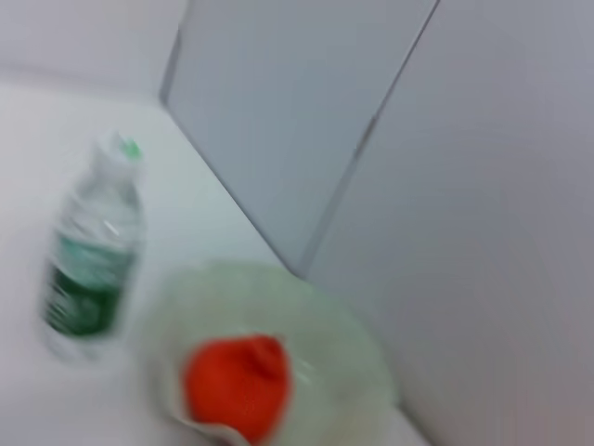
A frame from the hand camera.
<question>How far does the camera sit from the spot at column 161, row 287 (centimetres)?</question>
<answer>59.4cm.</answer>
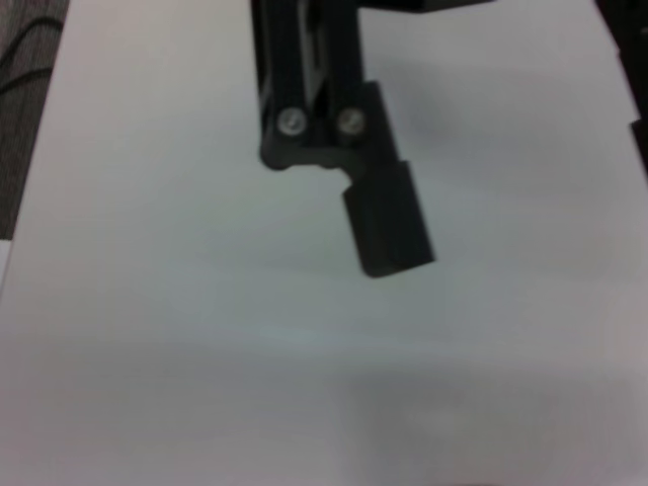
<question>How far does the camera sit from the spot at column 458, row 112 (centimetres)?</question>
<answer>23.0cm.</answer>
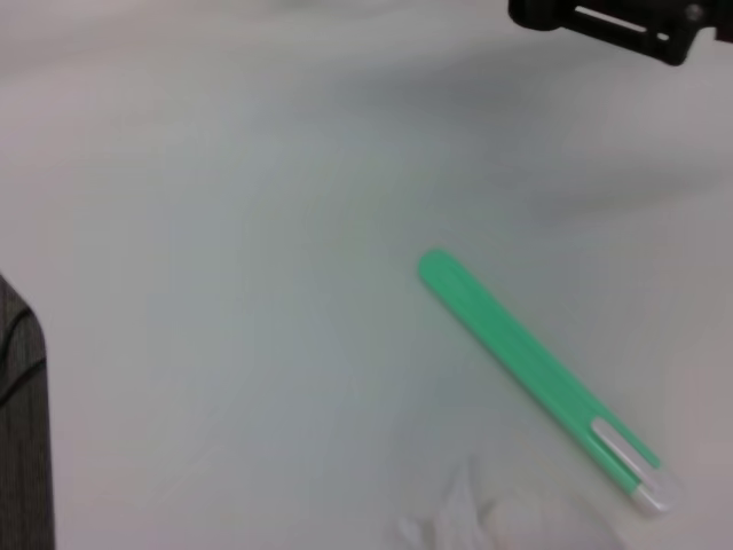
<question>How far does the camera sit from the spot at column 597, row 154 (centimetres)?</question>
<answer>31.2cm.</answer>
